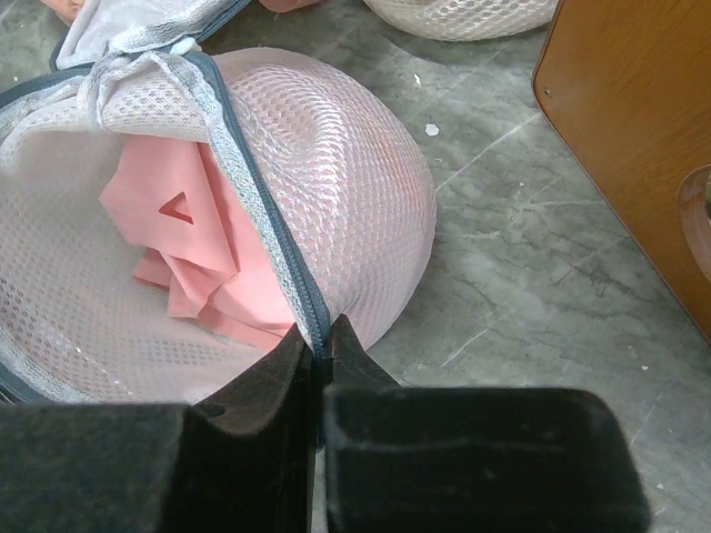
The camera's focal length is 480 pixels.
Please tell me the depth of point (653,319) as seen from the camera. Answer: 237 mm
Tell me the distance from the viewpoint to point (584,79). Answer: 189 mm
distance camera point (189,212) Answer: 232 mm
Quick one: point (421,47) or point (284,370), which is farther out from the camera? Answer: Point (421,47)
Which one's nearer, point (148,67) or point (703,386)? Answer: Point (148,67)
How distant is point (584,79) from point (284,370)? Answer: 168 mm
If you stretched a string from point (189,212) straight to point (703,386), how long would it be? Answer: 260 mm
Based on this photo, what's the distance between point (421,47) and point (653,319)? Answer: 185 mm
